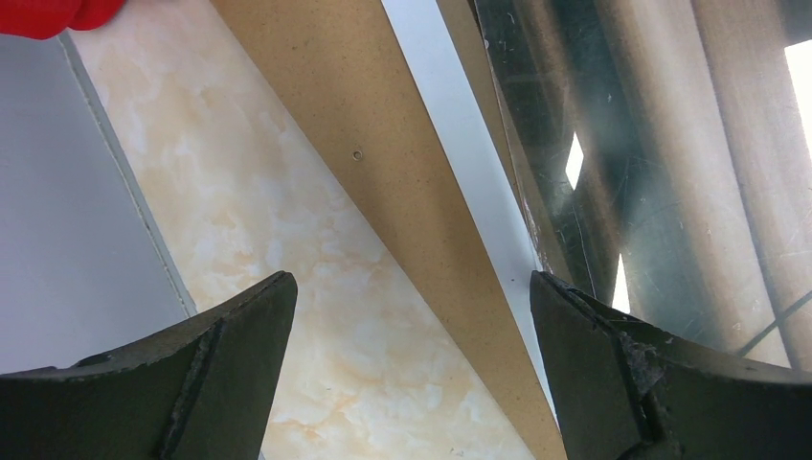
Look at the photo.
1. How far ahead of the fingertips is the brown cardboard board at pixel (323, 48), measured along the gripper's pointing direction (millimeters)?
66 mm
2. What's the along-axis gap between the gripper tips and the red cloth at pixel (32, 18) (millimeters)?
90 mm
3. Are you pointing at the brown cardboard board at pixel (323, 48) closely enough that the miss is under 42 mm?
no
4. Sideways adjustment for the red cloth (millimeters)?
154 mm left
